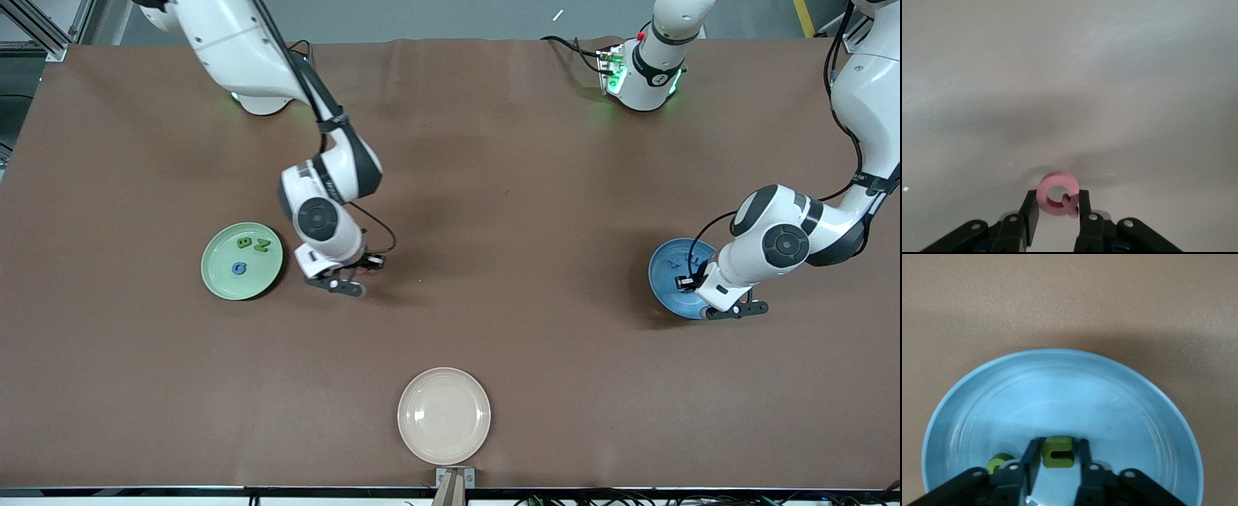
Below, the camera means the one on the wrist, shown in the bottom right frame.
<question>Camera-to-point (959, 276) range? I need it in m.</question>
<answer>0.143 m.</answer>
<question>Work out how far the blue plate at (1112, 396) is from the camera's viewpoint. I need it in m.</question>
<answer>0.146 m.</answer>
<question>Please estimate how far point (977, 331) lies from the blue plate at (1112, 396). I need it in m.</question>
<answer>0.110 m.</answer>
